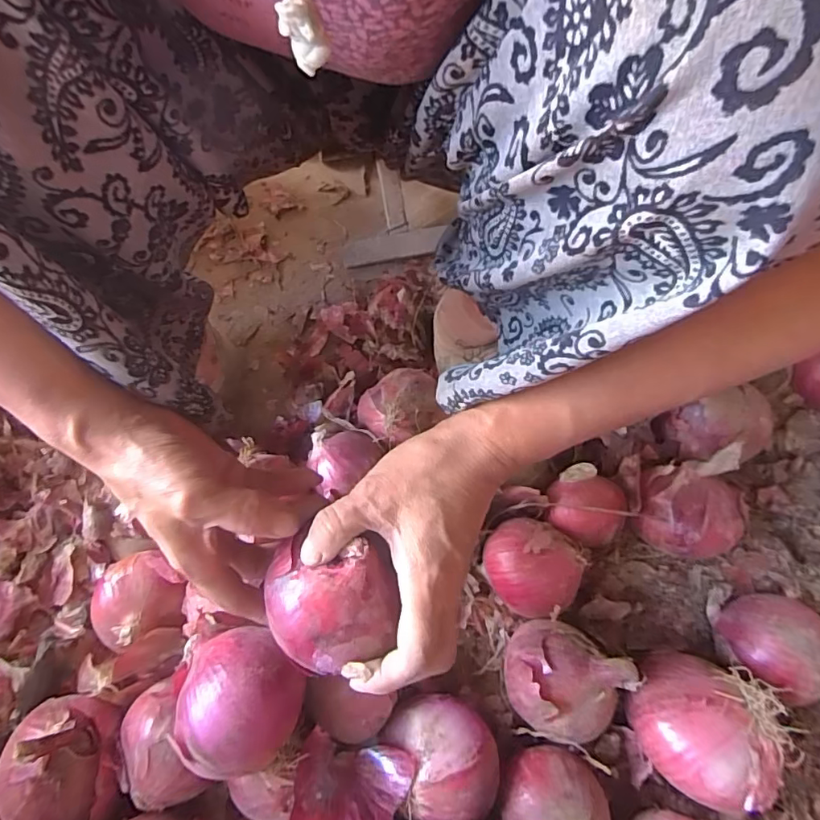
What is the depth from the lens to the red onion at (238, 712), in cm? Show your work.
Edge pixels: (238, 626), (238, 777)
True size parallel to the image plane: about 10.1 cm
Apparent size = 777 - 626 = 151 px
Focal length: about 520 px
Depth = focal length * true size / apparent size = 520 * 10.1 / 151 = 34.8 cm
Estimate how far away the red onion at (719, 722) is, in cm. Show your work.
Edge pixels: (626, 703), (785, 763)
True size parallel to the image plane: about 11.9 cm
Apparent size = sqrt((785 - 626)^2 + (763 - 703)^2) = 170 px
Depth = focal length * true size / apparent size = 520 * 11.9 / 170 = 36.4 cm
